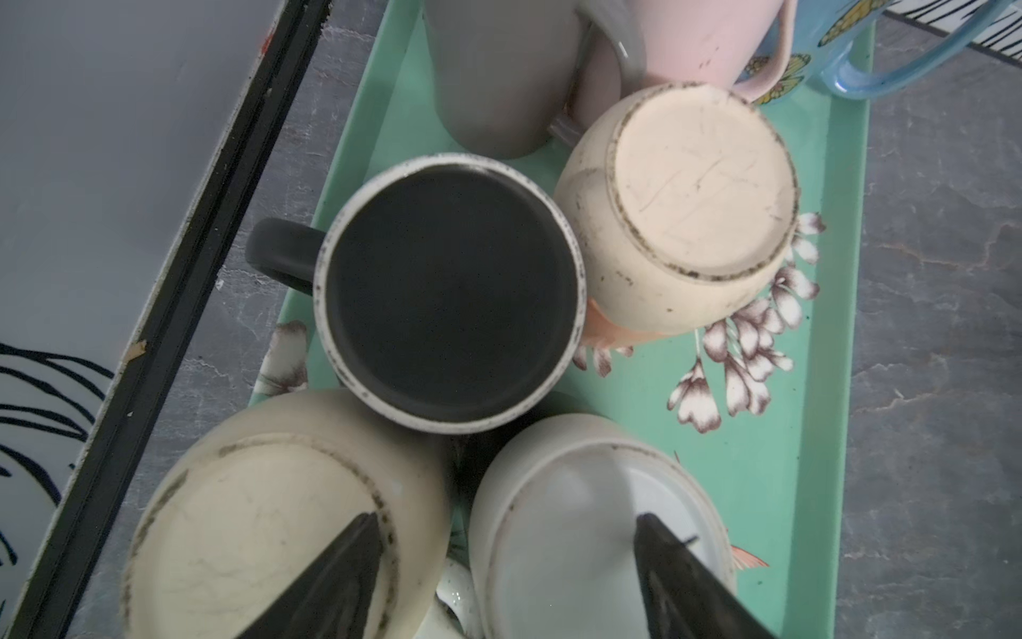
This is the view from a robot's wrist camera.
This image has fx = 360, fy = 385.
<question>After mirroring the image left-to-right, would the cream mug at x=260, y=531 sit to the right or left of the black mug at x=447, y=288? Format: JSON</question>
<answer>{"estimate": "right"}</answer>
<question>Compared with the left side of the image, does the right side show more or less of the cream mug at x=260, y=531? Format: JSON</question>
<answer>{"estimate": "less"}</answer>
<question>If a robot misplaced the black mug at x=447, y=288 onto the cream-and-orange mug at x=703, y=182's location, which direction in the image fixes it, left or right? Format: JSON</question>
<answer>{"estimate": "left"}</answer>
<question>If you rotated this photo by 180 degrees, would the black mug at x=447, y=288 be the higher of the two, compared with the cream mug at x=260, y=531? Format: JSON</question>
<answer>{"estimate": "no"}</answer>
